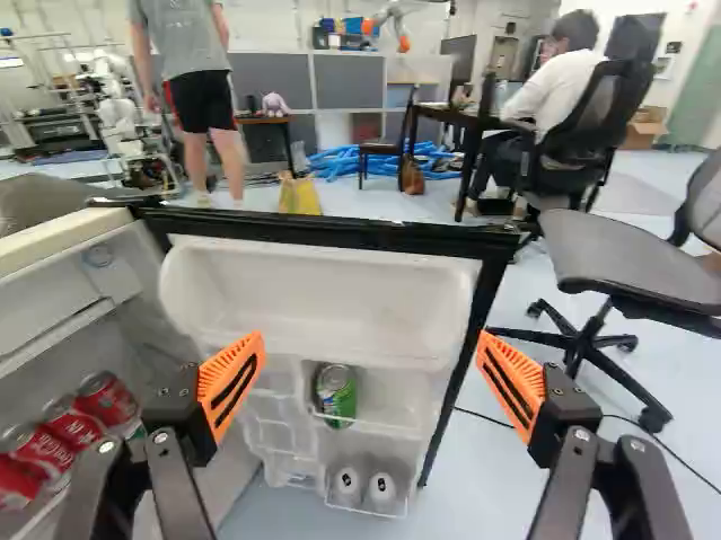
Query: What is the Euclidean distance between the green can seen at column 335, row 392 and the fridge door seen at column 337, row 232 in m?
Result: approximately 0.26m
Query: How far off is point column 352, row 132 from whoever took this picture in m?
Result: approximately 3.46m
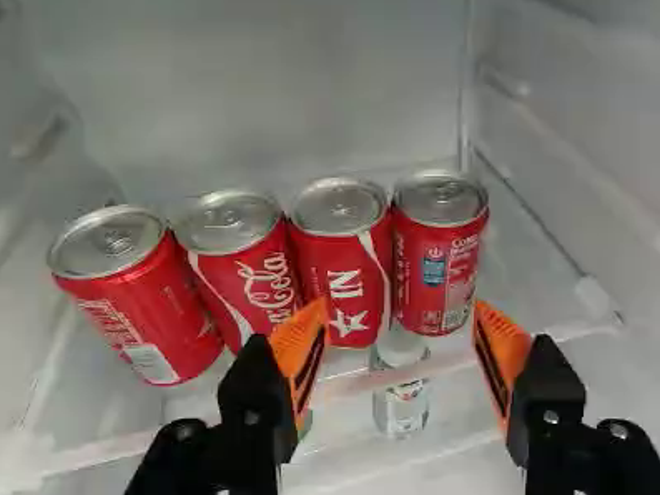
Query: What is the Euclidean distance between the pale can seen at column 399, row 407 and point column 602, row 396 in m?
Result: approximately 0.17m
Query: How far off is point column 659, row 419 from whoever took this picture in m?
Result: approximately 0.24m
